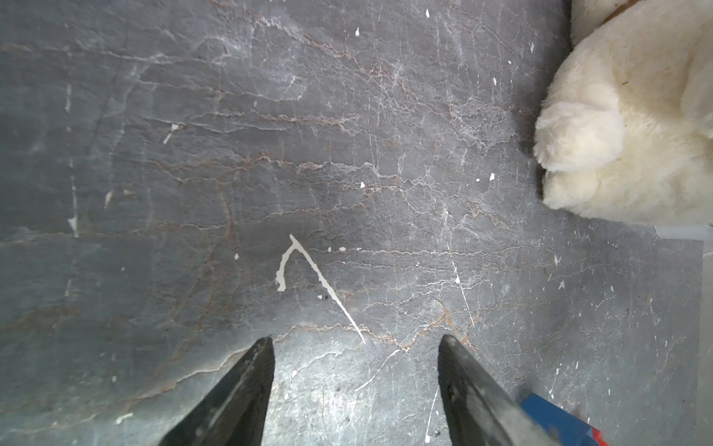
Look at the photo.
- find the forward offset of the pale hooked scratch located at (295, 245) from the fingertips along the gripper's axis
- approx. 4.1 cm
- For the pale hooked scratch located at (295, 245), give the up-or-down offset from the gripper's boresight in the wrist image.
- up: 1.9 cm
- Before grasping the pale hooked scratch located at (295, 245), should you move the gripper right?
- no
